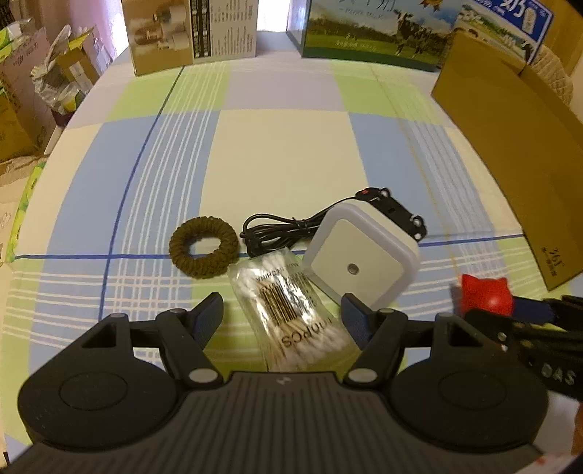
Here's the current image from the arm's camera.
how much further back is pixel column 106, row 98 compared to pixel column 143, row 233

0.084 m

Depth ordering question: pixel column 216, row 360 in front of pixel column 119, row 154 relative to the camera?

Yes

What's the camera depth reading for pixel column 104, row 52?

0.622 m

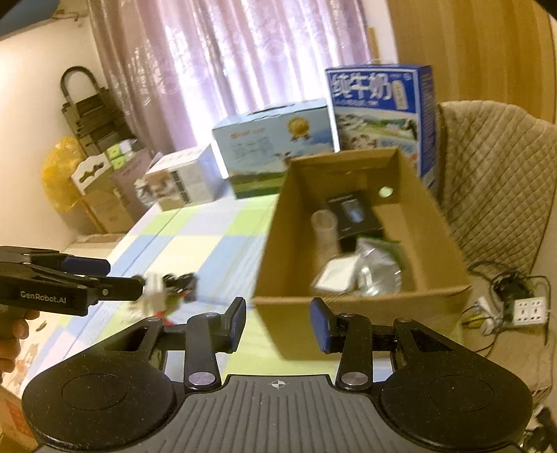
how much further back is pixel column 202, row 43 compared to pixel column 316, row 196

0.637 m

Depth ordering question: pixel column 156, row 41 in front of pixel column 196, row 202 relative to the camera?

No

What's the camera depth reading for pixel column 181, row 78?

1.366 m

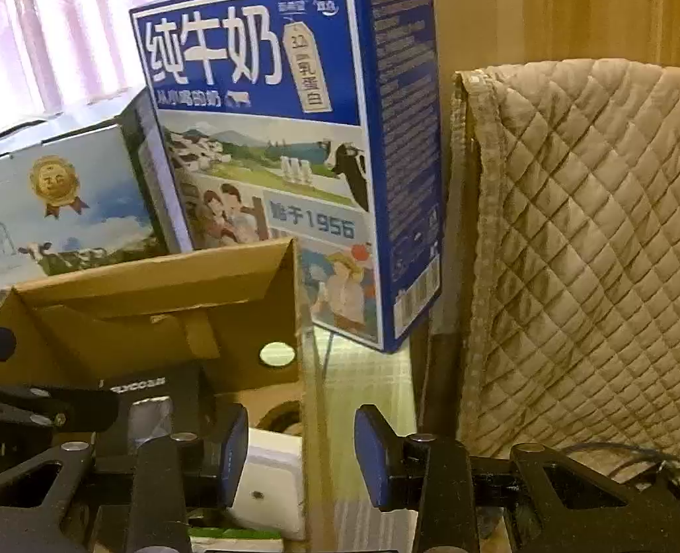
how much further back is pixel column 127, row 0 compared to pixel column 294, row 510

0.818 m

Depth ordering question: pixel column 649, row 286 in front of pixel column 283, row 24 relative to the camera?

No

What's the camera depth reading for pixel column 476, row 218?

0.426 m

